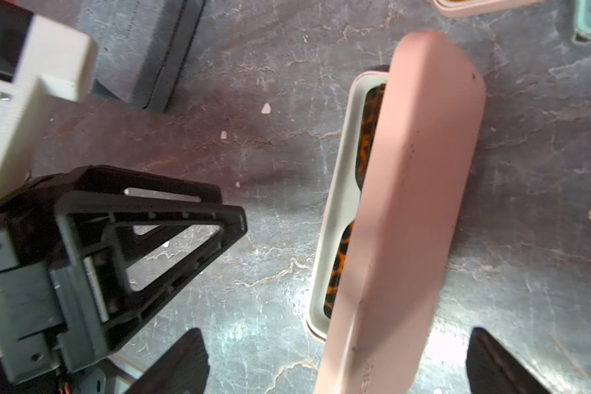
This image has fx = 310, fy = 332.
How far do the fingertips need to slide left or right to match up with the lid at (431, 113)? 1.5 inches right or so.
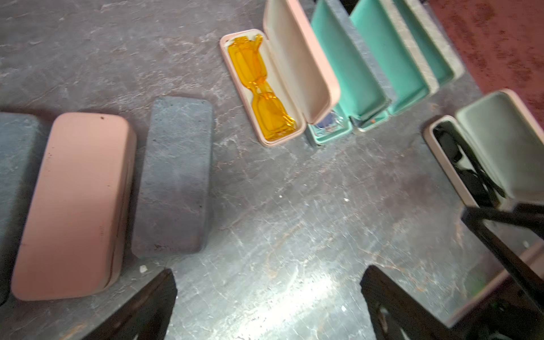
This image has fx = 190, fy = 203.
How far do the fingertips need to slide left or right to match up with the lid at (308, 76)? 1.9 inches right or so.
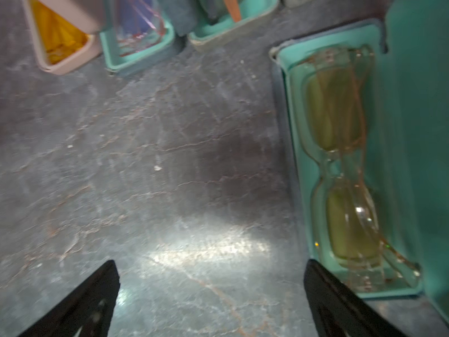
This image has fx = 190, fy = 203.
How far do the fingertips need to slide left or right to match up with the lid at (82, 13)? 3.4 inches left or so.
